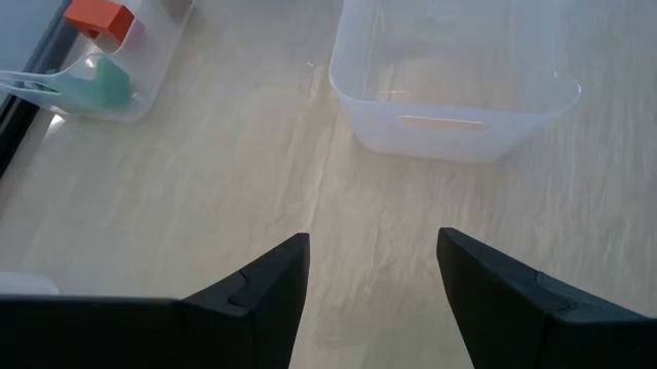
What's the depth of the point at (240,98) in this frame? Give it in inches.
12.0 in.
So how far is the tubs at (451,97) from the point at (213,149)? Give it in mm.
207 mm.
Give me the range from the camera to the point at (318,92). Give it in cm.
29.4 cm.
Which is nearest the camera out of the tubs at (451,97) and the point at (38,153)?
The tubs at (451,97).
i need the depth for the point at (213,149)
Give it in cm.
29.0 cm.
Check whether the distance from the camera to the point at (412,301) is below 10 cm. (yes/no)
No.
